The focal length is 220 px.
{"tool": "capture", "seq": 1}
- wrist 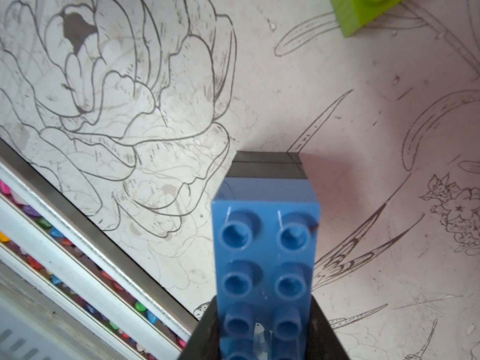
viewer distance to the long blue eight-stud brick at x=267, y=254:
65 mm
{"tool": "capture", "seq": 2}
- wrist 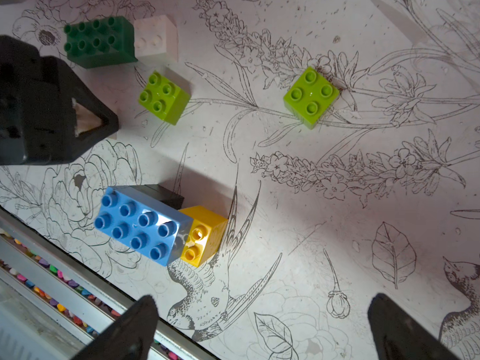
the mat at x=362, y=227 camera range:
176 mm
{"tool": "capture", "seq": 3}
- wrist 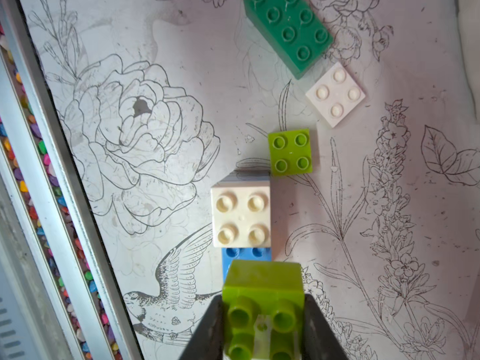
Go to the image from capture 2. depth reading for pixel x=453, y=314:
157 mm
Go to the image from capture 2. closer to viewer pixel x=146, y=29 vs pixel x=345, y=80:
Pixel x=345, y=80
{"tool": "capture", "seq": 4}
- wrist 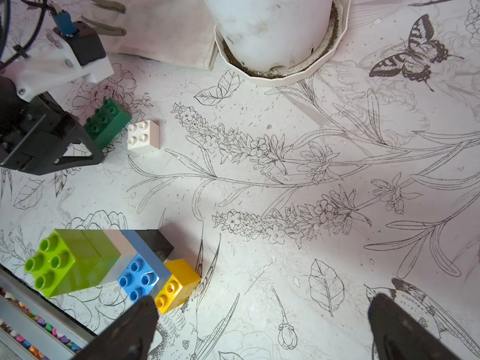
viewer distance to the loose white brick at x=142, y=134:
295 mm
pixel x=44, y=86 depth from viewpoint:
247 mm
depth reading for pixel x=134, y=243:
226 mm
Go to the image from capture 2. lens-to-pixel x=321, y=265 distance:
186 mm
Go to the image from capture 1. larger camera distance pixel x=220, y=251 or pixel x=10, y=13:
Pixel x=10, y=13
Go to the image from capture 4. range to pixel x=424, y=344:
61 mm
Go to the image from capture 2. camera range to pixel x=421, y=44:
165 mm
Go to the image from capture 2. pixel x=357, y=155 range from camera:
178 mm
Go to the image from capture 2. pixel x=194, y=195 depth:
219 mm
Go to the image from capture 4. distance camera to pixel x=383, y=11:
251 mm
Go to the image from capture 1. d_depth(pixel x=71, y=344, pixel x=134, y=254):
26 mm
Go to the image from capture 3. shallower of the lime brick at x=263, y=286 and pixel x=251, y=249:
The lime brick at x=263, y=286
